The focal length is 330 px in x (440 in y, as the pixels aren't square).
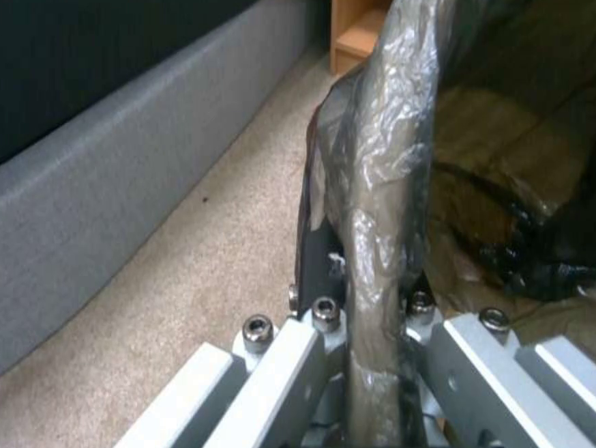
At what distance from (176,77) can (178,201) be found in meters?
0.169

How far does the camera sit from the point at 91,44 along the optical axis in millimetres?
407

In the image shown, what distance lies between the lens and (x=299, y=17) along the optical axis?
80.6 centimetres

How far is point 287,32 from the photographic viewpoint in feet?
2.527

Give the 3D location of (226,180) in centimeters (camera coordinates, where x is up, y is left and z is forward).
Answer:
(6.3, 13.7, 65.2)

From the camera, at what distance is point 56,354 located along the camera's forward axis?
46.7 centimetres

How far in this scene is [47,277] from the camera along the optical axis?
438mm

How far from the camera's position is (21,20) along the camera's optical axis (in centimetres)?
34.4

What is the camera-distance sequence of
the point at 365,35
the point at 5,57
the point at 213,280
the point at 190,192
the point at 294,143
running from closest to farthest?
the point at 5,57
the point at 213,280
the point at 190,192
the point at 294,143
the point at 365,35

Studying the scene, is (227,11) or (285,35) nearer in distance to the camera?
(227,11)

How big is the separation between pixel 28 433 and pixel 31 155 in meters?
0.256

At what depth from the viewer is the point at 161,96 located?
0.496 metres

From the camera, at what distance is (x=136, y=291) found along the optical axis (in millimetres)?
521

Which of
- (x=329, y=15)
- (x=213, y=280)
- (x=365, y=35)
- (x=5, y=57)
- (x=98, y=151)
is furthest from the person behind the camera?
(x=329, y=15)

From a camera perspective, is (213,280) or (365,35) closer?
(213,280)

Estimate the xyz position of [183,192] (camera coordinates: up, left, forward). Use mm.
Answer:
(42, 207, 612)

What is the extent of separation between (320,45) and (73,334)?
0.781m

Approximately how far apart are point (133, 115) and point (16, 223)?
0.168 metres

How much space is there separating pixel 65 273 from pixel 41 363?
3.93 inches

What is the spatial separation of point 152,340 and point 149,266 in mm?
108

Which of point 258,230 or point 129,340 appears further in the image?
point 258,230

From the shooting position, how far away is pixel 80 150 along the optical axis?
41.9 centimetres

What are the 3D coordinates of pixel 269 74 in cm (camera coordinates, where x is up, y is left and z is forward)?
(25.2, 6.3, 75.6)
